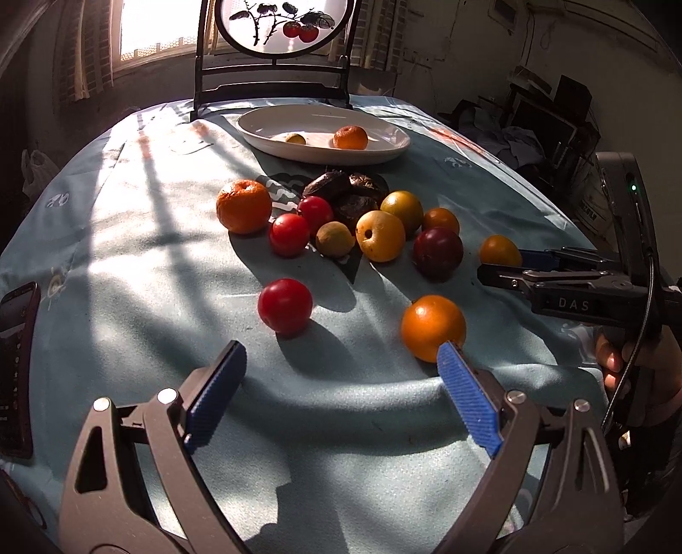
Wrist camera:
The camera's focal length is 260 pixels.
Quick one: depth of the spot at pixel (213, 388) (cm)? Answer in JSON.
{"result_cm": 7.8}

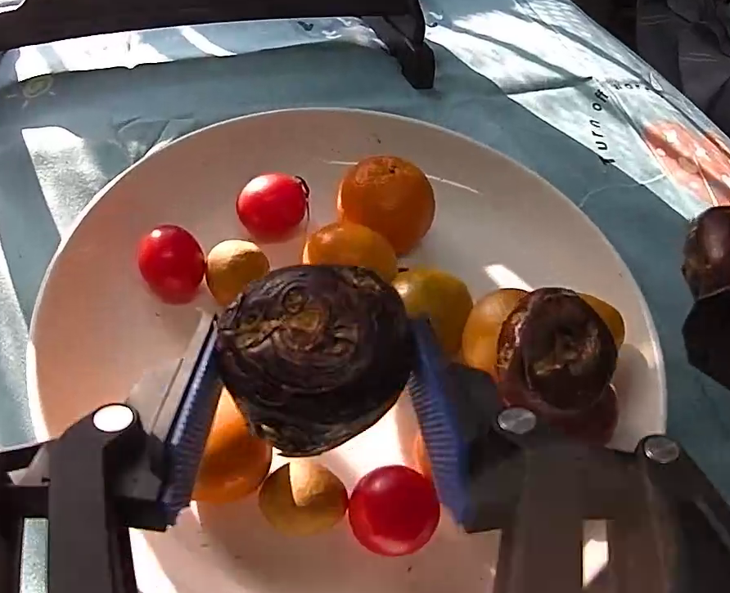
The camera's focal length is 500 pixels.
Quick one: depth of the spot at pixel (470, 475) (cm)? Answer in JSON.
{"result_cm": 7.9}

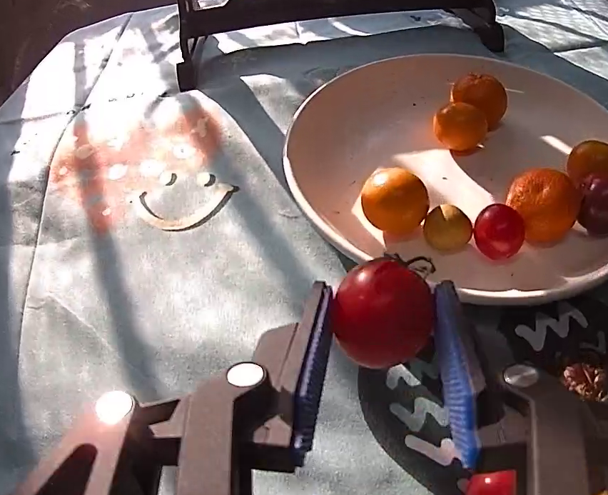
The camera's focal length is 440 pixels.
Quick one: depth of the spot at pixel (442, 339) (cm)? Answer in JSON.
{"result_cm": 10.4}

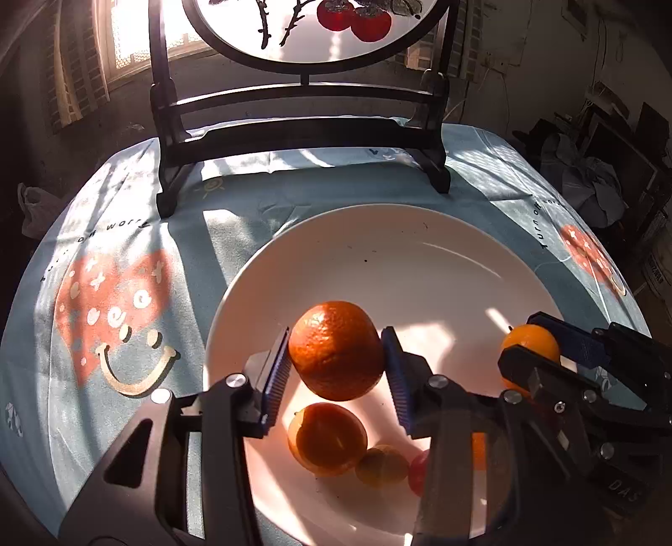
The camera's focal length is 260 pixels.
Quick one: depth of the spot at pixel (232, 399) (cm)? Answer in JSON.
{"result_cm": 6.8}

